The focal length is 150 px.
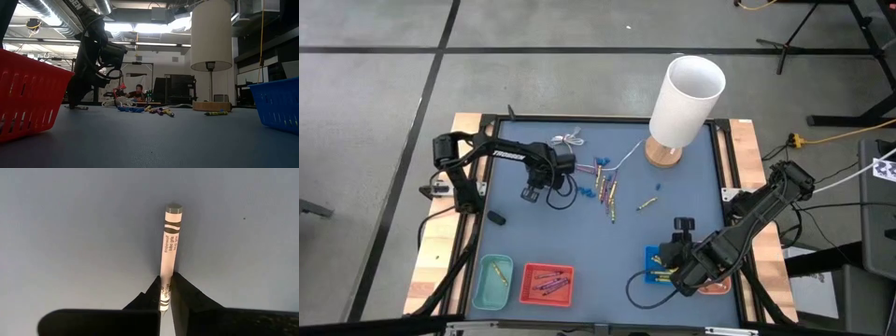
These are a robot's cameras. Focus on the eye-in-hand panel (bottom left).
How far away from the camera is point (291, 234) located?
8.2 centimetres

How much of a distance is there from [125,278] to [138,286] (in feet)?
0.037

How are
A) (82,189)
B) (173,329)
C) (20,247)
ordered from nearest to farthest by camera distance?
(82,189) < (20,247) < (173,329)

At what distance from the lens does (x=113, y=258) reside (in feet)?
0.315

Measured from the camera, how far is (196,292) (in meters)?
0.074

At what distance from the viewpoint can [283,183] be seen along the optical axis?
0.069m

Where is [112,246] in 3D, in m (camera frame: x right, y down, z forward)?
(-0.023, -0.004, 0.091)

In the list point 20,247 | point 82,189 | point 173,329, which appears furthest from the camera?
point 173,329

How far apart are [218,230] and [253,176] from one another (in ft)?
0.093

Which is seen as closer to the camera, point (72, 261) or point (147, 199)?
point (147, 199)

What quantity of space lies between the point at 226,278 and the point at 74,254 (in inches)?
3.97

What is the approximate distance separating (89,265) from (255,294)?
119 millimetres

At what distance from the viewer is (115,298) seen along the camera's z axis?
0.383 feet

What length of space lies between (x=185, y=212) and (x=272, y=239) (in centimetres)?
5.3

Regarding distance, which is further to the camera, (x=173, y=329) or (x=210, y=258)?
(x=173, y=329)

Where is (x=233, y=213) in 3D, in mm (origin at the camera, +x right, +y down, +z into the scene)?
(42, -21, 77)

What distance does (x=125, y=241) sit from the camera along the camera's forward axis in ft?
0.291

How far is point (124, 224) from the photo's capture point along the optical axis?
8.3 centimetres

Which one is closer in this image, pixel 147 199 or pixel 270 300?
pixel 147 199

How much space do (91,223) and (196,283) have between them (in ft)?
0.253

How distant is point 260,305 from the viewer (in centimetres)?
11.4

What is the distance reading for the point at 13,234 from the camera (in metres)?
0.090

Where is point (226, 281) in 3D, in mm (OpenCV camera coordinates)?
(52, 19, 102)
